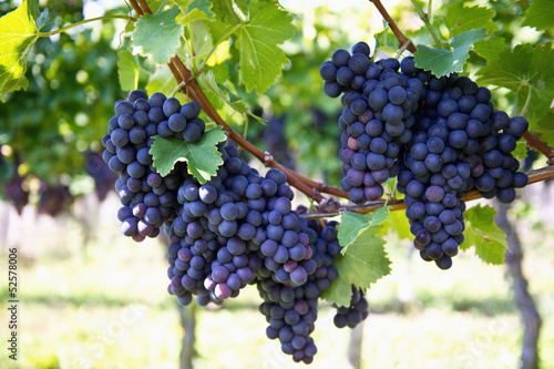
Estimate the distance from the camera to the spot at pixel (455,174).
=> 430 mm
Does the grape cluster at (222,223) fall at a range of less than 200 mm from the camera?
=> no
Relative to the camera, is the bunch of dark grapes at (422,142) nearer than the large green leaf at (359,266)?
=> yes
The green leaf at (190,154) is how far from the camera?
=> 423 mm
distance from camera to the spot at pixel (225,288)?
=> 440 mm
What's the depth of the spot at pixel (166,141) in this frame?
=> 425 mm
